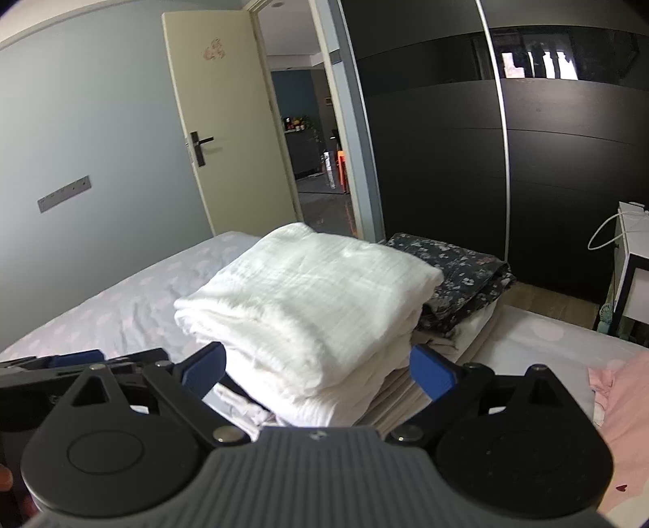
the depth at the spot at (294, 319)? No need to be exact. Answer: around 26 cm
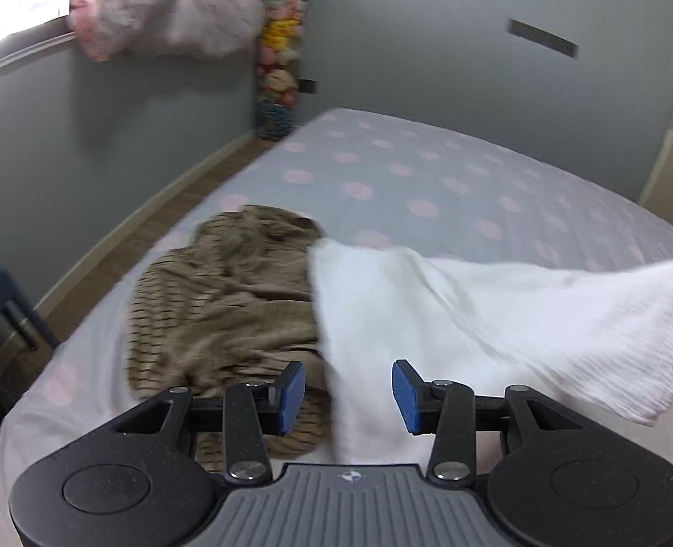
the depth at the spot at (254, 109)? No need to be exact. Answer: around 193 cm
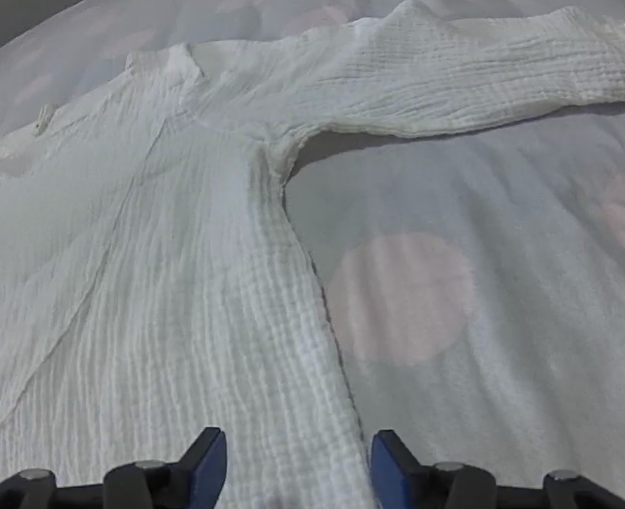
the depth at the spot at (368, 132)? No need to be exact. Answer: around 31 cm
